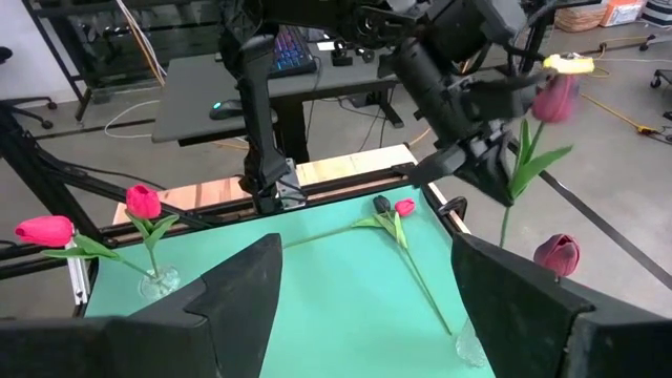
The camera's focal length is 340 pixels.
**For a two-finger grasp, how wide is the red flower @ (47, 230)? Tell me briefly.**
The red flower @ (47, 230) is approximately 30 millimeters in width.

